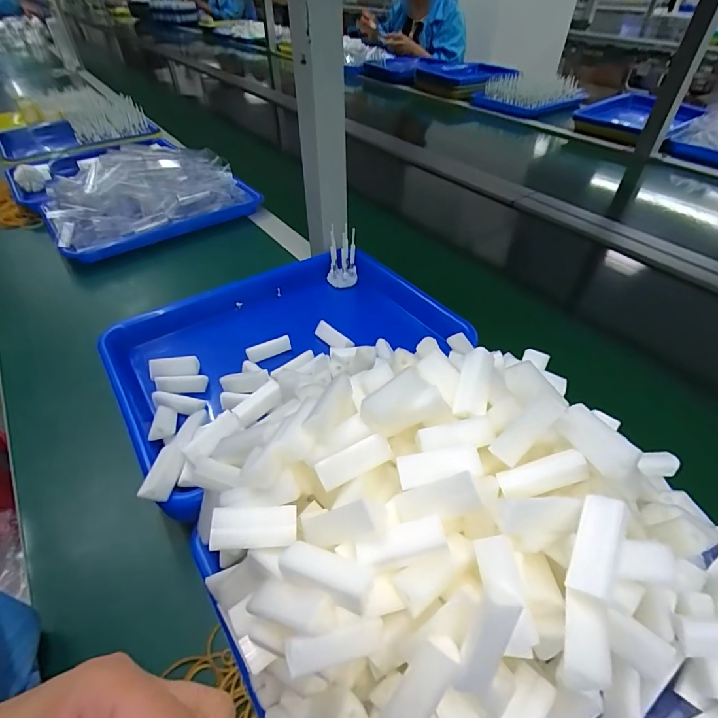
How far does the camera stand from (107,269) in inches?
24.77

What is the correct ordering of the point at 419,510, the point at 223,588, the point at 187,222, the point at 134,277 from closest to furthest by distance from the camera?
the point at 419,510, the point at 223,588, the point at 134,277, the point at 187,222

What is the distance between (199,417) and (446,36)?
2.502 metres

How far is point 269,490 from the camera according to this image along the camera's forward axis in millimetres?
232

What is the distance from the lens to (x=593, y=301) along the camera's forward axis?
1.400 metres

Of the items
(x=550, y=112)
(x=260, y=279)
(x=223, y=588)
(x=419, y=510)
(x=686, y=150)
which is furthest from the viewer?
(x=550, y=112)

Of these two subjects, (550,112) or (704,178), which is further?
(550,112)

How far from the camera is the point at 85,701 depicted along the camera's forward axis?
0.158 meters

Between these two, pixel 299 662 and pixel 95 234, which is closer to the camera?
pixel 299 662

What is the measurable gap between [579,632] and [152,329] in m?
0.456

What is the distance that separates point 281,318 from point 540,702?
1.448 feet

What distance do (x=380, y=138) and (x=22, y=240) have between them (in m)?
1.123

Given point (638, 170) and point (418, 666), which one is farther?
point (638, 170)

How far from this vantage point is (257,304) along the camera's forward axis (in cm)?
51.8

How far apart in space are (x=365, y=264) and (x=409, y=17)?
2.138 m

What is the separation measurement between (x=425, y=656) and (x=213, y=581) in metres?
0.142

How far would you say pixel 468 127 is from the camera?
151.1 centimetres

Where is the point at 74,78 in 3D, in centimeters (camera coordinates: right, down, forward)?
(-132.4, -130.9, 191.5)

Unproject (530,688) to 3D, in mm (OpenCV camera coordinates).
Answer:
(89, 172, 214)

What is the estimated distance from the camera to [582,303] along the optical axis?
142.0cm

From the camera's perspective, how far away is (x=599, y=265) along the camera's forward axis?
4.291 feet

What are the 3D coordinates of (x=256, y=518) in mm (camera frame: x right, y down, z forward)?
(-56, 87, 222)

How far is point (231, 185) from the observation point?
0.763 m
